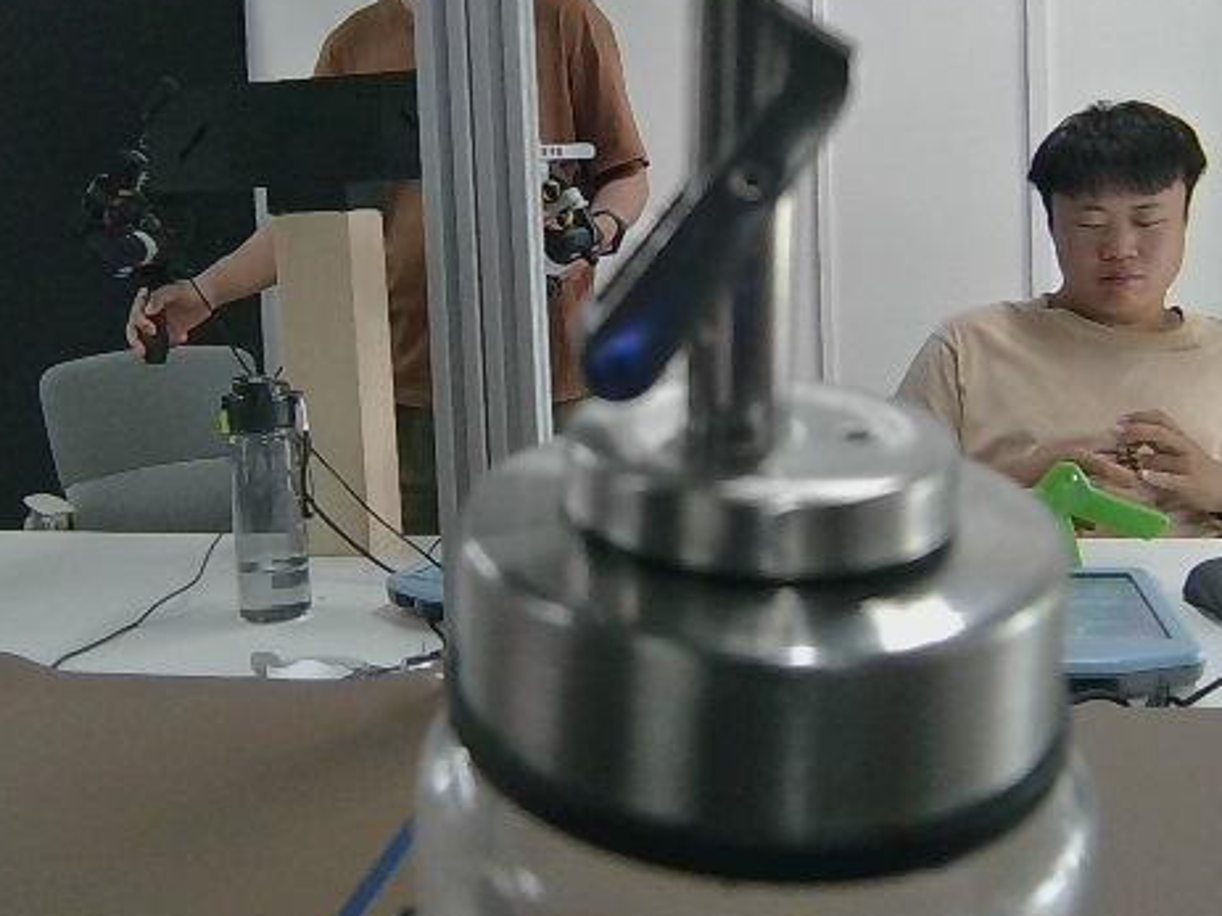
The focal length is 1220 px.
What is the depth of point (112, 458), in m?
2.50
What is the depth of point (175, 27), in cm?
273.9
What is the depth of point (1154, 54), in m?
2.41
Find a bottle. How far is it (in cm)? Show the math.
Location: (259, 407)
Edge pixels: (259, 377), (280, 619)
Apparent size = √((280 - 259)² + (619 - 377)²) = 243 px
Actual size ≈ 23.7 cm
Distance = focal length · actual size / apparent size = 1220 · 23.7 / 243 = 119.0 cm
